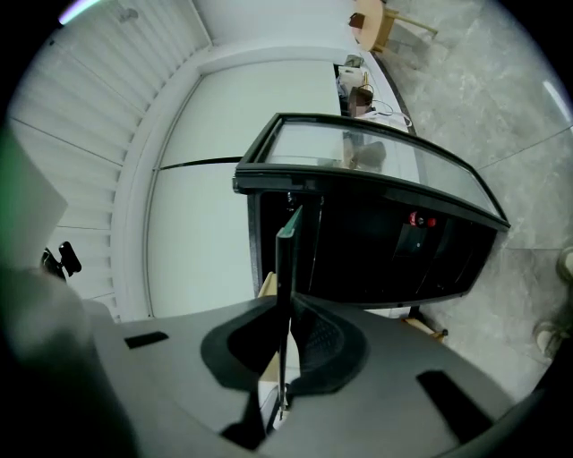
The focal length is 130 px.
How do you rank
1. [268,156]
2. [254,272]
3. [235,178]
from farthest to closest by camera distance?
[254,272]
[268,156]
[235,178]

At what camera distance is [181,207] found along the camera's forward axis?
1.06m

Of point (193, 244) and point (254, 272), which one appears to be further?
point (193, 244)

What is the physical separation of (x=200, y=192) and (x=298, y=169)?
1166 millimetres

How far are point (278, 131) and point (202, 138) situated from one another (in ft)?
4.14

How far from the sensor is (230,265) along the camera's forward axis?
0.98 m

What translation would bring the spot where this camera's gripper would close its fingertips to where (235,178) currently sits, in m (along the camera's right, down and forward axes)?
(-0.095, -0.148, 0.134)

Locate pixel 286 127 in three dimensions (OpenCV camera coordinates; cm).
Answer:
(-0.6, -32.5, 37.7)

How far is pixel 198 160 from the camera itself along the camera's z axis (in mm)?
1067

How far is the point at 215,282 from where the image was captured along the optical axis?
98.5cm

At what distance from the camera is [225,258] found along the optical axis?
0.99m

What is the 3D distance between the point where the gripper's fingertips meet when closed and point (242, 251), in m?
0.95

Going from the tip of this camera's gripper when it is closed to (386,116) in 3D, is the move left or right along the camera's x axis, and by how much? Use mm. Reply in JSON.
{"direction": "right", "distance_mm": 760}

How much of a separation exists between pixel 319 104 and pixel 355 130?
104.3 cm

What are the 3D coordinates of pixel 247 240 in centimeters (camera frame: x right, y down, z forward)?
(-31.0, 9.2, 98.4)

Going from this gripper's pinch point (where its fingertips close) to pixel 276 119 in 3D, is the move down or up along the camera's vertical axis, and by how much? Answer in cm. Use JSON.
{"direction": "up", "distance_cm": 41.3}

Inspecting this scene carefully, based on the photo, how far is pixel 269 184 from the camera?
244 mm

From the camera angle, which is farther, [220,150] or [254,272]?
[220,150]

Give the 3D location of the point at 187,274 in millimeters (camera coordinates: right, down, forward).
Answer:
(-911, 416, 1013)

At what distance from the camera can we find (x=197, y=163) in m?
1.07

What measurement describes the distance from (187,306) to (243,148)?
1535 millimetres

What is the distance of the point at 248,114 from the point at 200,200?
948mm

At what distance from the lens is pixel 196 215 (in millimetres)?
1036

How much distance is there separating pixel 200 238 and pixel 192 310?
27.85 inches

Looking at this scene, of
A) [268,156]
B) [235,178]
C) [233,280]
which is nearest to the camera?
[235,178]

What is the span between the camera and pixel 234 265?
38.61 inches

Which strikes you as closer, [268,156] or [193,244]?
[268,156]
